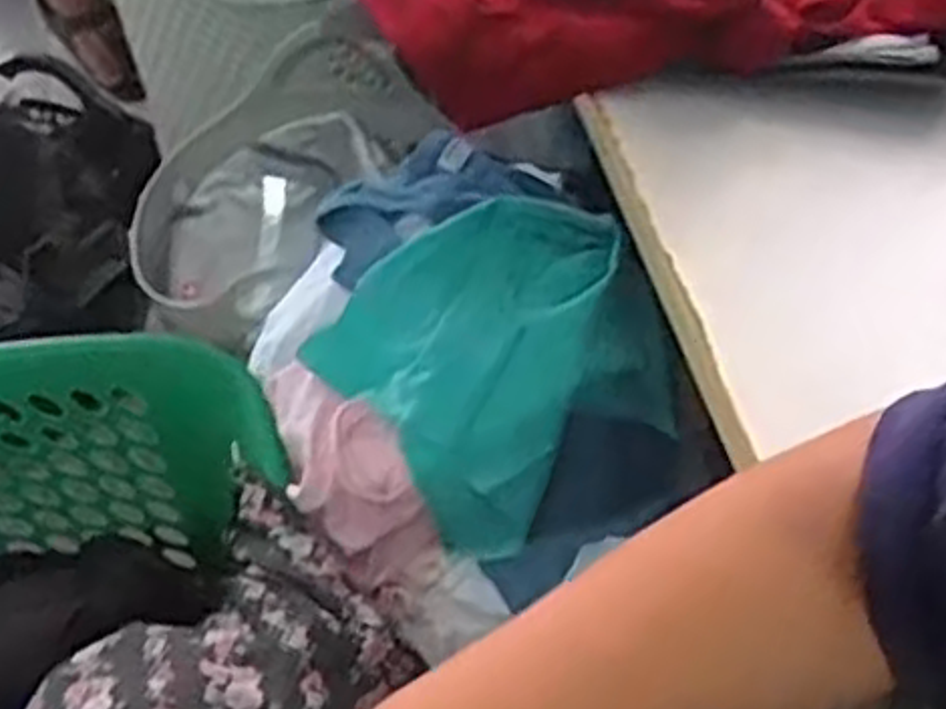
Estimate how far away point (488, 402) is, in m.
0.697
